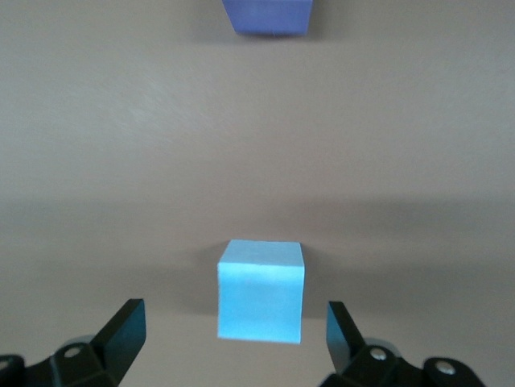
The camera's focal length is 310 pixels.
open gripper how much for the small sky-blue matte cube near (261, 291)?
About 5.9 cm.
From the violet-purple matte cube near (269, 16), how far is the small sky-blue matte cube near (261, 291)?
About 19.0 cm.
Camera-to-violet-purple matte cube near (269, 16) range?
About 21.5 cm.
